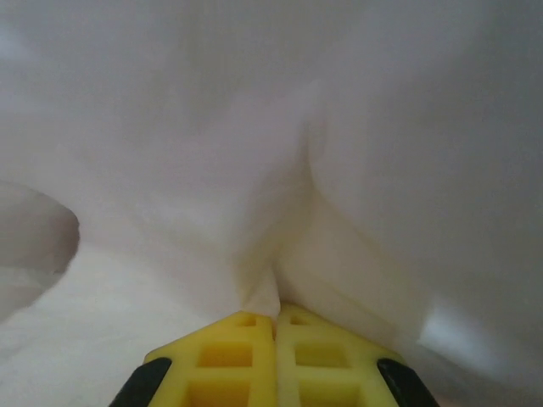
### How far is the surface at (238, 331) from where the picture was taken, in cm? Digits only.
7.5

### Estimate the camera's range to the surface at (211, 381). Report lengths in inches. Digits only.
2.3

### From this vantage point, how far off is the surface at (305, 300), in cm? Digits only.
9.0

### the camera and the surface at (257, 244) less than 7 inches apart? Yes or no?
yes

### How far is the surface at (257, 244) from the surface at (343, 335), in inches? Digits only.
1.3

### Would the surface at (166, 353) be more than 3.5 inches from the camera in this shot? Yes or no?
no

